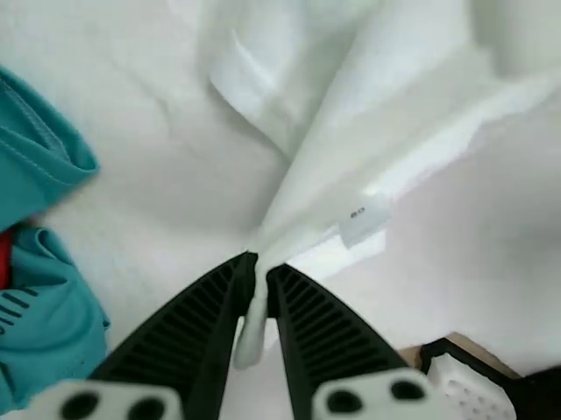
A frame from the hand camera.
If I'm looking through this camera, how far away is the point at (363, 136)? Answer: 0.160 m
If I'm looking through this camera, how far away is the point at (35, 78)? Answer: 0.168 m
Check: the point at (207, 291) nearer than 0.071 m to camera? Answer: no
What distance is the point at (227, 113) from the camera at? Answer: 0.175 m
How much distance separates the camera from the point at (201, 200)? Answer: 0.192 m
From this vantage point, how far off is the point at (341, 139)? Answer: 0.158 m
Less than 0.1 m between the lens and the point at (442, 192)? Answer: no
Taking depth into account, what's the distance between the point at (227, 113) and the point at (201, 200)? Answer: 0.045 m
